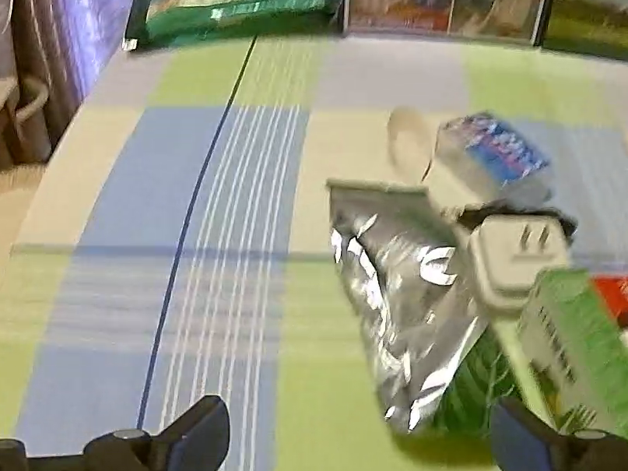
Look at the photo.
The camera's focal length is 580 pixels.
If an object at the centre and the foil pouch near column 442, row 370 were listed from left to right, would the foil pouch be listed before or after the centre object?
after
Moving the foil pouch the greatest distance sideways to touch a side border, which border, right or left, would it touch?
left
